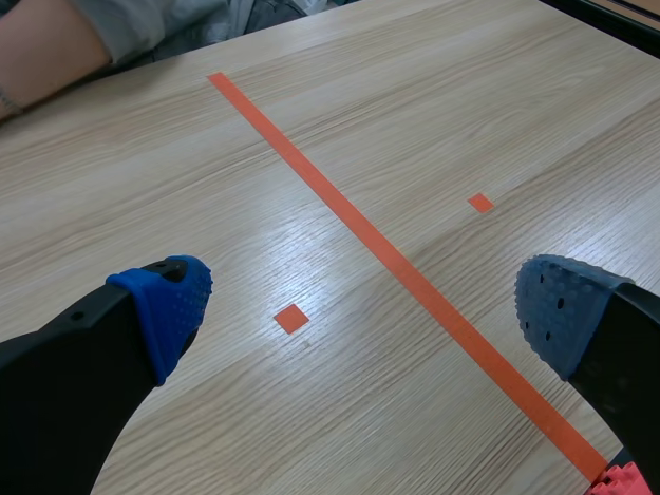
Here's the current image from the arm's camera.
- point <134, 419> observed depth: 27.0 centimeters
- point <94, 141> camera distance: 42.1 centimeters
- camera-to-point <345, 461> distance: 26.4 centimeters
